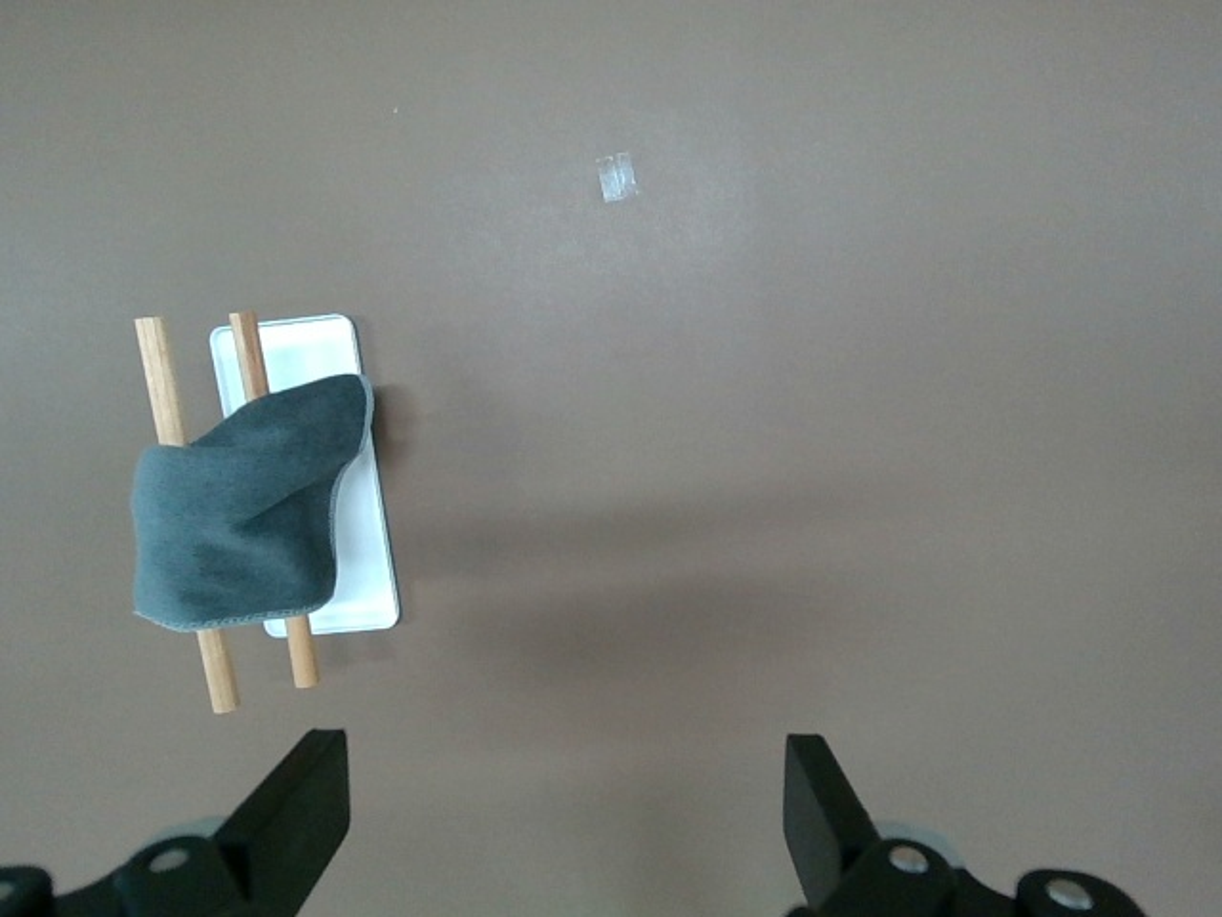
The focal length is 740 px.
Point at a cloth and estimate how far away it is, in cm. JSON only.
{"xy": [231, 507], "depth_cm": 42.6}
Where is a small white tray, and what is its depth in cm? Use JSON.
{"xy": [302, 348], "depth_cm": 54.1}
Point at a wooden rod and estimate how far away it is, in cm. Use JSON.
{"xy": [149, 329], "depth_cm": 41.7}
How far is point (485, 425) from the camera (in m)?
0.550
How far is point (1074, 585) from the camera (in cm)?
55.7
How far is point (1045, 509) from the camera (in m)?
0.548
